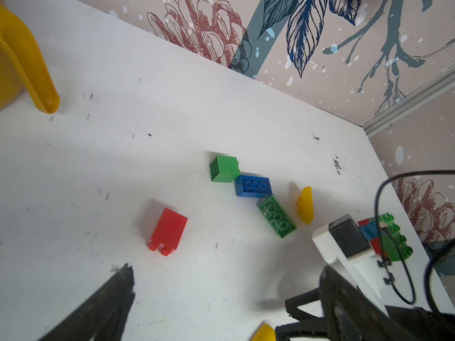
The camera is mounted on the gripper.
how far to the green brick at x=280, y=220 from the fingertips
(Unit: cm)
25.3 centimetres
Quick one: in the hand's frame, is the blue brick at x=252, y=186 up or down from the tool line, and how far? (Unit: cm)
9.2 centimetres down
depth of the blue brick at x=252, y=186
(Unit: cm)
33.4 centimetres
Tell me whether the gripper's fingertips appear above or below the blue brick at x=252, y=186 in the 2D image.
below
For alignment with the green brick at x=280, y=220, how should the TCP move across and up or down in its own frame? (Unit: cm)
9.5 centimetres right and 13.7 centimetres down
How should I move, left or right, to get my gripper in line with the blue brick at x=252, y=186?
right
